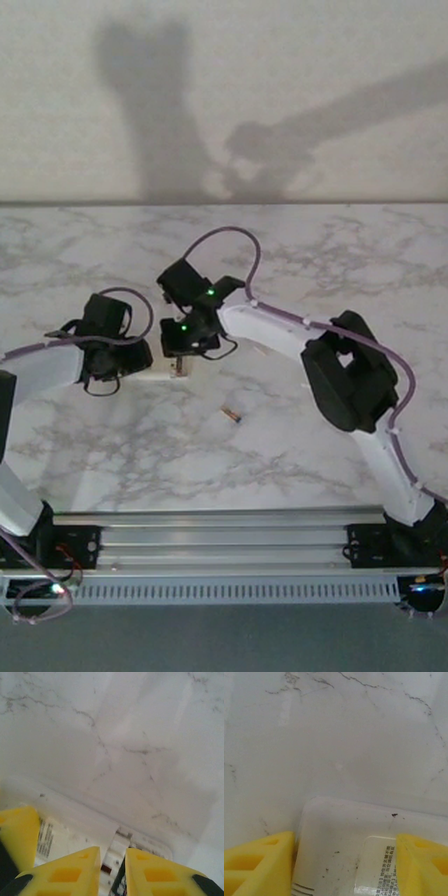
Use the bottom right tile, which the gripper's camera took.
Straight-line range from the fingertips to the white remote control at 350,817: 17 mm.
